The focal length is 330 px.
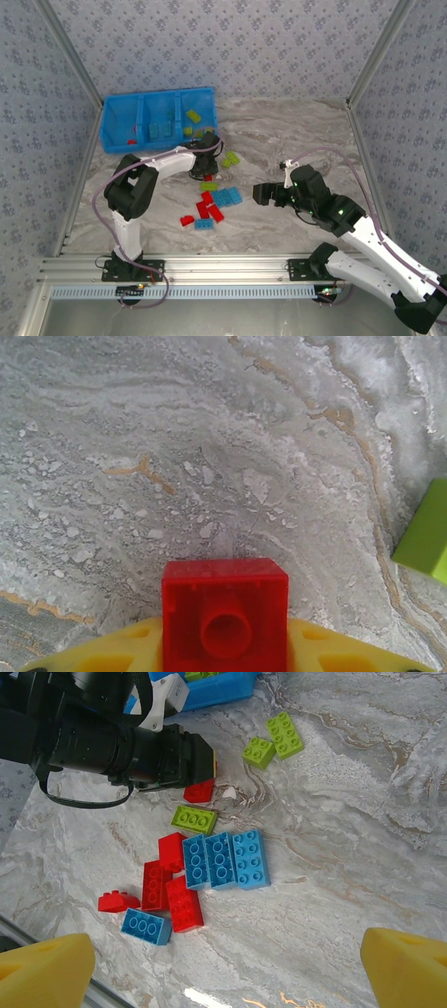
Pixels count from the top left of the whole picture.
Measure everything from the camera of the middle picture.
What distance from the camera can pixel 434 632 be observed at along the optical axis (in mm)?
114

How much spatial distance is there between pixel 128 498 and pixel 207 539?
27 mm

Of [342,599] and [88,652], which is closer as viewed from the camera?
[88,652]

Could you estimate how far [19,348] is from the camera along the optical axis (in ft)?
0.297

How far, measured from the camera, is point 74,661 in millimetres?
66

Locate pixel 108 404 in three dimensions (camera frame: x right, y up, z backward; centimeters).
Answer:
(-3.3, 2.9, -9.4)

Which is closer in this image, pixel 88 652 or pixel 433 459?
pixel 88 652

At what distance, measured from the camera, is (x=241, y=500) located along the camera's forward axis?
0.333 ft

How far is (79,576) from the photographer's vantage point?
9.7 cm

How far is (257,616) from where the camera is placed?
0.272 feet

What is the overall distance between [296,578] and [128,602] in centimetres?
5.4

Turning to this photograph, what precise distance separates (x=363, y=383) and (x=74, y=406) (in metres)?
0.089

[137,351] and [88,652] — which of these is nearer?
[88,652]

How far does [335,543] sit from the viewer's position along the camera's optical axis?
0.349ft

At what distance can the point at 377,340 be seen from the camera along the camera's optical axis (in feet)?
0.338

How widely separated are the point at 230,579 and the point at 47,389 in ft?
0.243

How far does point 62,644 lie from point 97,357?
0.087 m

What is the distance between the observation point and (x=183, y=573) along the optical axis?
8.6 centimetres

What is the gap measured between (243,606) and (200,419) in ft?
0.182

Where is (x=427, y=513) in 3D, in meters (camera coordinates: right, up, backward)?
(0.066, -0.003, -0.104)

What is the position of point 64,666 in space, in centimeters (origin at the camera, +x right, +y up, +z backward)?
(-3.2, -3.3, -6.3)
